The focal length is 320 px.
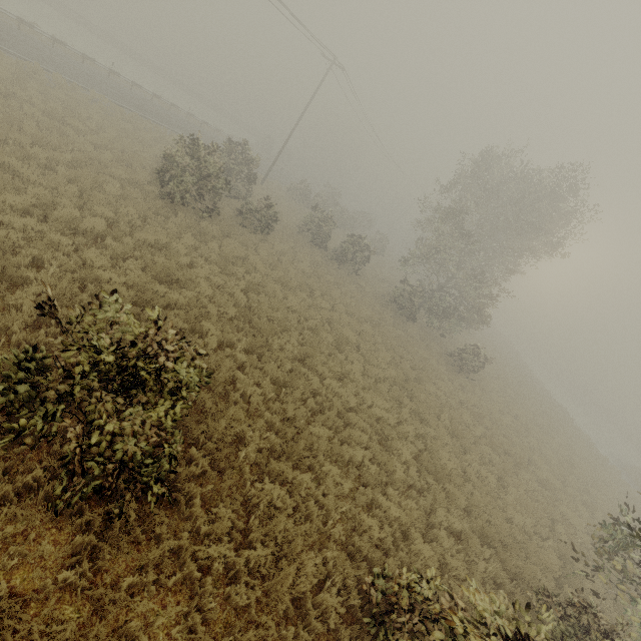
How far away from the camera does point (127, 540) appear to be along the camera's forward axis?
15.4 feet

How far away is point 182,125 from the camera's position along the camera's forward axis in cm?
3012

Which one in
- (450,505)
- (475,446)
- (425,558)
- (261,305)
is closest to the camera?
(425,558)

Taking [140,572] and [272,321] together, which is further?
[272,321]

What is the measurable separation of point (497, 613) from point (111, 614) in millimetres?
4906

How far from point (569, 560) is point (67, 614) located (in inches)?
588

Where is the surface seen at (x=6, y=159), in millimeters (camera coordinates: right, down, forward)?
(-9253, -4737, 9445)

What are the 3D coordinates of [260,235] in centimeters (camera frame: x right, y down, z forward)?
(-333, -473, 1791)

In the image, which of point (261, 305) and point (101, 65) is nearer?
point (261, 305)

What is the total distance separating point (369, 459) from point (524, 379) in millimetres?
32419

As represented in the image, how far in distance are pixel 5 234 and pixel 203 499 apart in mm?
7336

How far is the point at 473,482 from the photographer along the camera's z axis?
11523 millimetres

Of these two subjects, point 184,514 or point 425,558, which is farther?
point 425,558

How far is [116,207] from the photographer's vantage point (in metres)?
11.6

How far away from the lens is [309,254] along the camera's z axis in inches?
864

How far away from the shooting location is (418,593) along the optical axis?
5262 millimetres

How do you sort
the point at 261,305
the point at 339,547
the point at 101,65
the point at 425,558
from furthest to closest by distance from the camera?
the point at 101,65, the point at 261,305, the point at 425,558, the point at 339,547

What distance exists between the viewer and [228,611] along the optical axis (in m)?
4.84

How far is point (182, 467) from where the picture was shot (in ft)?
19.0

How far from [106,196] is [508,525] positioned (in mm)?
17407
